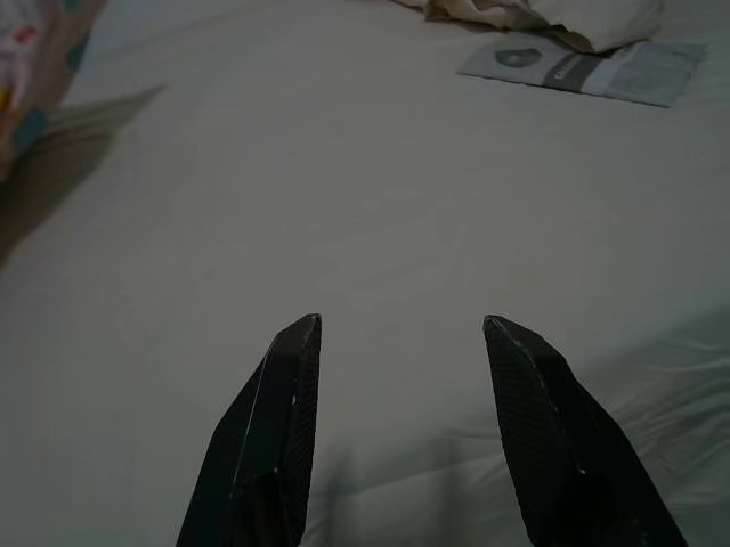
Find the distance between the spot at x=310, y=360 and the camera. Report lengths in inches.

approximately 3.9 in

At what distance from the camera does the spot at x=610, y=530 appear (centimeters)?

approximately 6.5 cm

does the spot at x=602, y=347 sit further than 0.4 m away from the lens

no

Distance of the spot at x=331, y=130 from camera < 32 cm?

no

